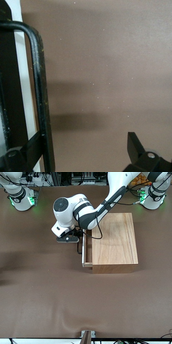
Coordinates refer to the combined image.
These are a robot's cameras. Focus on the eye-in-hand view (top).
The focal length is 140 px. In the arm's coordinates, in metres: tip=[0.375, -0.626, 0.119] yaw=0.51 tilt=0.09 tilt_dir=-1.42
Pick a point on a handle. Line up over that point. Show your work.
Handle: at (37, 89)
Spot straight below the gripper: (92, 106)
Gap right in the picture ≈ -0.039 m
Gap up in the picture ≈ 0.067 m
Picture right, in the arm's axes = (cos(yaw), sin(yaw)) = (cos(0.51), sin(0.51)) = (0.873, 0.488)
Picture up, in the arm's axes = (-sin(yaw), cos(yaw)) = (-0.488, 0.873)
Move = gap right × picture right + gap up × picture up = -0.039 × (0.873, 0.488) + 0.067 × (-0.488, 0.873) = (-0.067, 0.039) m
New position = tip + move = (0.375, -0.626) + (-0.067, 0.039) = (0.308, -0.587) m
Length of the move = √((-0.067)² + 0.039²) = 0.078 m
Already lined up (within 0.02 m)? 0.078 ≥ 0.02, so no
